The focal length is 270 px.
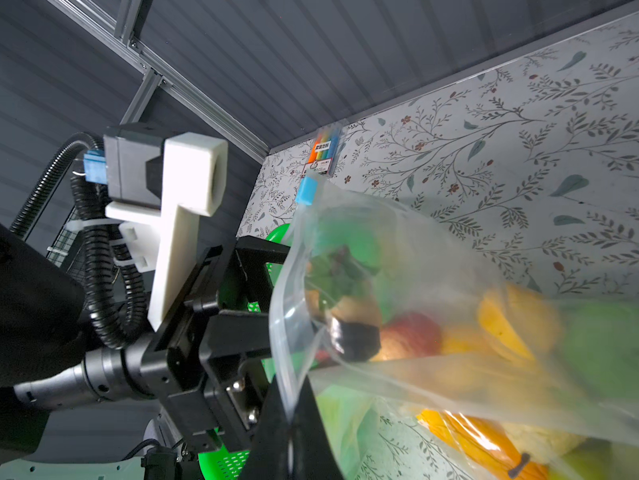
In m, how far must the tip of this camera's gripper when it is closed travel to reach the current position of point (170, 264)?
0.078

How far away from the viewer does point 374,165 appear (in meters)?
0.528

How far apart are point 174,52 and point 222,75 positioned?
0.415 feet

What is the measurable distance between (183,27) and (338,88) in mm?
367

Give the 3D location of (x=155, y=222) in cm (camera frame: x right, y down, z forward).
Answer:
(-7.4, -0.7, 11.3)

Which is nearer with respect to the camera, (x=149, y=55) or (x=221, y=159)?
(x=221, y=159)

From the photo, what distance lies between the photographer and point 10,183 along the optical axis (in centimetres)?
48.9

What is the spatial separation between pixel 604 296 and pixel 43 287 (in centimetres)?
42.0

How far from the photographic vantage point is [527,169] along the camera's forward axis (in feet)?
1.159

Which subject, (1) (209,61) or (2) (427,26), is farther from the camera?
(1) (209,61)

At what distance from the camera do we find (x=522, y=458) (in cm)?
20.4

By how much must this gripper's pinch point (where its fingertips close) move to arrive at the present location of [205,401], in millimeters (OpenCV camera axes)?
(-40, 19, 22)

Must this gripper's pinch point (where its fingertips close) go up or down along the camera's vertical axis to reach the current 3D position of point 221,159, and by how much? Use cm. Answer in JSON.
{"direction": "up", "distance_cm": 8.1}

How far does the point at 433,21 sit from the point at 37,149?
0.804 m

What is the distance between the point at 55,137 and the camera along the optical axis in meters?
0.537

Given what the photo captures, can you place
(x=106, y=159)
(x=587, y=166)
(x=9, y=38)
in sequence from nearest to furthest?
(x=106, y=159) → (x=587, y=166) → (x=9, y=38)

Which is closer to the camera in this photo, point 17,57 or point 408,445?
point 408,445

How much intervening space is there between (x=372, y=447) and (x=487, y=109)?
46.0 cm

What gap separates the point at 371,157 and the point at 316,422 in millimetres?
520

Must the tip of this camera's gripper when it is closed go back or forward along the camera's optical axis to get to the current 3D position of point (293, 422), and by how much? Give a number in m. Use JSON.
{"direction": "back", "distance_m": 0.025}

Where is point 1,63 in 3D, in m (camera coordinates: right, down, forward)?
(-0.649, -0.339, 0.476)

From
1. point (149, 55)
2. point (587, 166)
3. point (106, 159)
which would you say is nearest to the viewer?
point (106, 159)

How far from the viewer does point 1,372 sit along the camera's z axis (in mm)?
109

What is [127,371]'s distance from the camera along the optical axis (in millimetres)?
136

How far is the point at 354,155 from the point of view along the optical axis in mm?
577

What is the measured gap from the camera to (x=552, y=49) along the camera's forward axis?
15.28 inches

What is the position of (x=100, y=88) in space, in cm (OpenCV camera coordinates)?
(-53.1, -34.4, 59.2)
